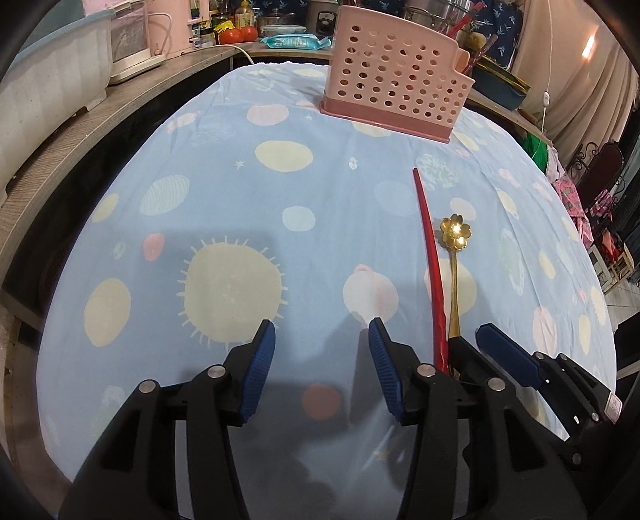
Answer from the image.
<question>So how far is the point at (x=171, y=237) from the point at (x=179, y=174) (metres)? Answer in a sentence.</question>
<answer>The 3D distance between the point at (x=171, y=237) and the point at (x=179, y=174) comes to 0.07 m.</answer>
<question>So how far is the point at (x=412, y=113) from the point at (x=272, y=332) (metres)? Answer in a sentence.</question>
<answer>The 3D distance between the point at (x=412, y=113) and the point at (x=272, y=332) comes to 0.29 m.</answer>
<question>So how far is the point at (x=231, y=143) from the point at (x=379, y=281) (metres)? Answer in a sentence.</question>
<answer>The 3D distance between the point at (x=231, y=143) and the point at (x=379, y=281) comes to 0.19 m.</answer>
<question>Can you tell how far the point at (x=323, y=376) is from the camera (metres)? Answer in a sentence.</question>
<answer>Relative to the camera, the point at (x=323, y=376) sits at a depth of 0.12 m.</answer>
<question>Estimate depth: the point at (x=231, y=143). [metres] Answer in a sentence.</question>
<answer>Measured from the camera, the point at (x=231, y=143) is 0.21 m away.</answer>
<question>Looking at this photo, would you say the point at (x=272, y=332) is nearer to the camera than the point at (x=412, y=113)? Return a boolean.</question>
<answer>true</answer>
